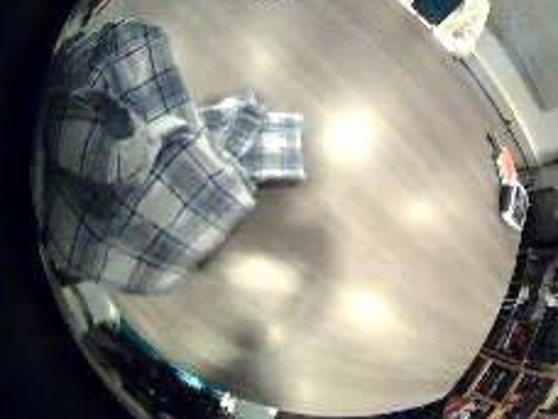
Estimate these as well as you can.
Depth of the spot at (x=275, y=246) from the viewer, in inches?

11.9 in.

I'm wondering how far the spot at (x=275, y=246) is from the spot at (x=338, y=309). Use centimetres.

15.7 cm.

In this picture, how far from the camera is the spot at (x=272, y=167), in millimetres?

293 mm.

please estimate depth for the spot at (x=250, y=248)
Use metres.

0.302 m.

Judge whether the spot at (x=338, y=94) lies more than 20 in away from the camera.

No.

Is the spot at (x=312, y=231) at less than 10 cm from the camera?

No.

